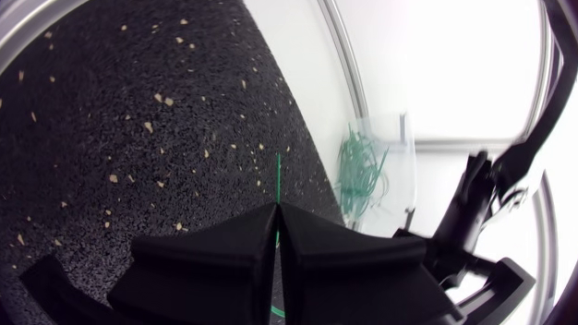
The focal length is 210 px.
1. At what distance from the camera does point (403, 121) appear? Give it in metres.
0.456 m
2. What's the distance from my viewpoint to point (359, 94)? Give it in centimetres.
61.5 cm
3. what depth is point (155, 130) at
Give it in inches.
4.4 in
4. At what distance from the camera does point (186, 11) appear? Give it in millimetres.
118 mm
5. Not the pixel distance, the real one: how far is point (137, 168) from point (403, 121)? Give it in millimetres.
526 mm
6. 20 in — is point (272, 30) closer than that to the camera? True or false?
true
